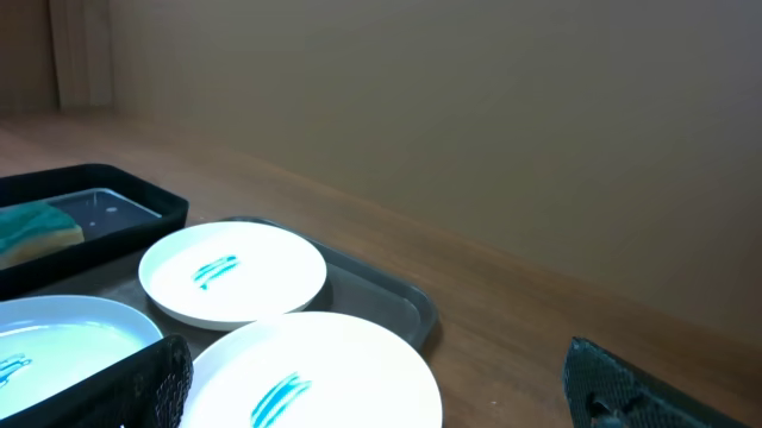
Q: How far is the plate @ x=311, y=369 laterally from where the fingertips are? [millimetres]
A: left 55 millimetres
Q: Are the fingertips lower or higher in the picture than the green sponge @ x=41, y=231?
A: lower
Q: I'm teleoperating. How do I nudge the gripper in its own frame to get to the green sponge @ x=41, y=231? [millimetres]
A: left 336 millimetres; down 103 millimetres; forward 263 millimetres
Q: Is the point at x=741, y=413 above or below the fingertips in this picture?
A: below
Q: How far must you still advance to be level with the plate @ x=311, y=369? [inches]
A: approx. 6.4 inches
